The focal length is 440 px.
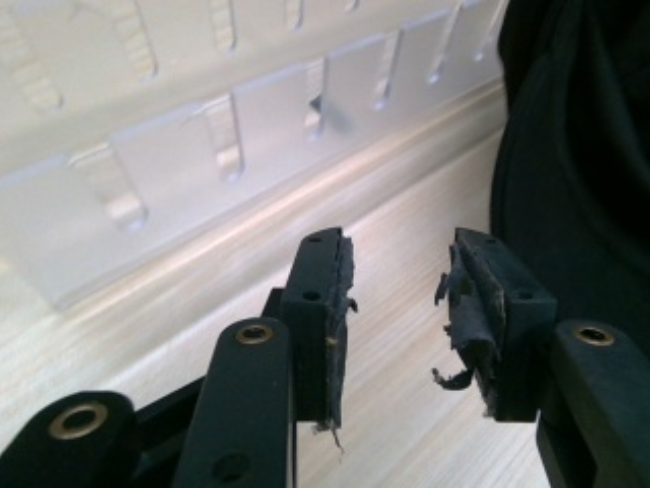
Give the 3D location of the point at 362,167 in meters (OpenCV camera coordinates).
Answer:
(0.019, -0.038, 0.219)

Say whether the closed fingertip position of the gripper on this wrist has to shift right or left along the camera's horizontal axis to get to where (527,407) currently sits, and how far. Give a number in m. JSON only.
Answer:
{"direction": "right", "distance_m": 0.017}

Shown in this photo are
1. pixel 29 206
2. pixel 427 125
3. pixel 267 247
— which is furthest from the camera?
pixel 427 125

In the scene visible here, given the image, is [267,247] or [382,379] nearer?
[382,379]

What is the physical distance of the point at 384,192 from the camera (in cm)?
21.2

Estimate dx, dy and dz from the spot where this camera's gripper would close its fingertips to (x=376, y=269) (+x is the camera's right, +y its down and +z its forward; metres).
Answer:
(0.003, 0.003, 0.077)

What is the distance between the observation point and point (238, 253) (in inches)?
7.33

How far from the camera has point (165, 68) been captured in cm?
19.3

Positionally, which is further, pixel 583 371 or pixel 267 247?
pixel 267 247

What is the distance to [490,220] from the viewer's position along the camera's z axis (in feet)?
0.677

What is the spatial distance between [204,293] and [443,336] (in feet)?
0.318

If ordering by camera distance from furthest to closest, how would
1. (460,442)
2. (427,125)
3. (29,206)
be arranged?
1. (427,125)
2. (460,442)
3. (29,206)

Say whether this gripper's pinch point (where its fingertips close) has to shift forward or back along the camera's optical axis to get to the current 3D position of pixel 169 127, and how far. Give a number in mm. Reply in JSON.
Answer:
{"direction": "forward", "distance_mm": 20}

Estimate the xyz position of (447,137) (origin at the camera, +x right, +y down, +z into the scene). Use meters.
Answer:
(0.068, -0.059, 0.238)

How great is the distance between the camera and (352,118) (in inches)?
7.62

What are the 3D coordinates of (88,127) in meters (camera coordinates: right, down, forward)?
(-0.098, -0.049, 0.191)

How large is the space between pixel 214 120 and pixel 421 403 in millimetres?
122

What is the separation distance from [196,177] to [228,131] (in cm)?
2.0

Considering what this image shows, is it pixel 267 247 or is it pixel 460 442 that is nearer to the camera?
pixel 460 442

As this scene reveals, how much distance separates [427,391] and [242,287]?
82 mm

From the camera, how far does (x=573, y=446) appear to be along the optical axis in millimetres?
66

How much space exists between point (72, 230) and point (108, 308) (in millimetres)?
41

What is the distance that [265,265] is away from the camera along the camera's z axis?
0.606ft

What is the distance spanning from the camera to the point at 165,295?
17.3 cm

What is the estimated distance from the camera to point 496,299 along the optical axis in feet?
0.257

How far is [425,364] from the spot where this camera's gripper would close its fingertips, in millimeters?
73

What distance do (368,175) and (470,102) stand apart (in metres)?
0.091
